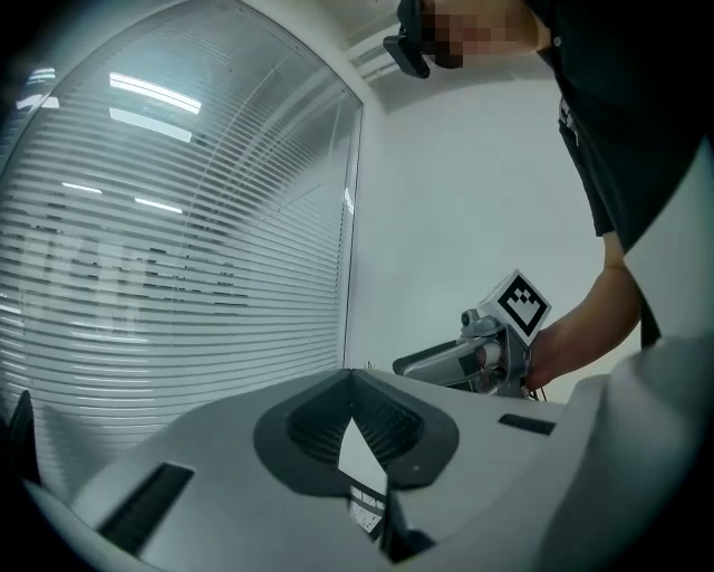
[request] Pixel <222, 226> is how far from the camera?
[A] 19.5cm
[B] 37.5cm
[C] 5.3cm
[D] 10.1cm
[reply] B
[request] Which is further into the scene, pixel <471, 207> or pixel <336, 419>?
[A] pixel <336, 419>
[B] pixel <471, 207>
[reply] B
[request] From this vantage point, how far off is pixel <324, 342>?
[A] 70.2cm
[B] 145.7cm
[C] 101.1cm
[D] 48.7cm
[reply] A
[request] Is it more than 10cm from the camera to pixel <422, 398>?
[A] No
[B] Yes
[reply] A
[request] Which one is deeper in the image, pixel <414, 179> or pixel <243, 149>?
[A] pixel <414, 179>
[B] pixel <243, 149>
[reply] A
[request] I need the actual distance from pixel <243, 149> to pixel <324, 342>, not the on-screen one.
[A] 39.7cm
[B] 145.5cm
[C] 20.8cm
[D] 76.0cm
[reply] D
[request] need distance pixel <222, 226> to pixel <471, 207>
[A] 187.3cm
[B] 91.1cm
[C] 44.3cm
[reply] B
